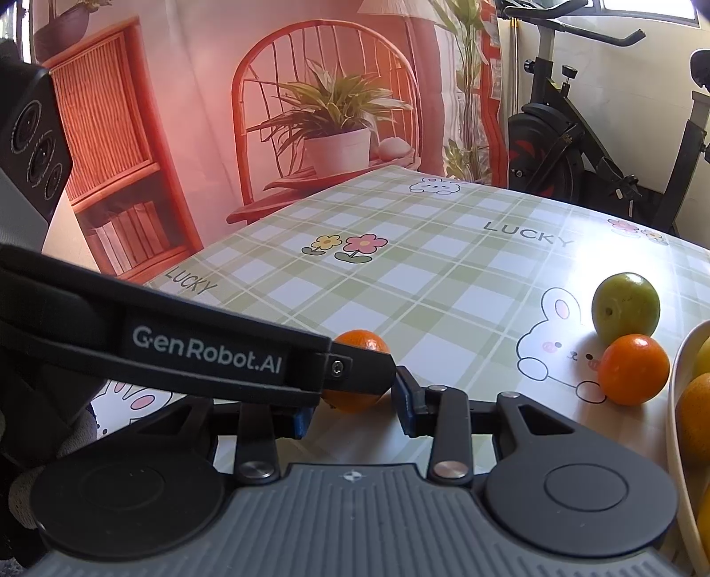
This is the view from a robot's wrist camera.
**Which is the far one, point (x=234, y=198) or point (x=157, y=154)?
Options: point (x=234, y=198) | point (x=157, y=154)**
point (x=234, y=198)

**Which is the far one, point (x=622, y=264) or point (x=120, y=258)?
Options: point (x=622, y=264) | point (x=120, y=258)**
point (x=120, y=258)

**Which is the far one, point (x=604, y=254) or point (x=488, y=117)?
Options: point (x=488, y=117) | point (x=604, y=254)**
point (x=488, y=117)

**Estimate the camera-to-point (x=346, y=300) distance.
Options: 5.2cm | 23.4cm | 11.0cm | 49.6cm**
23.4cm

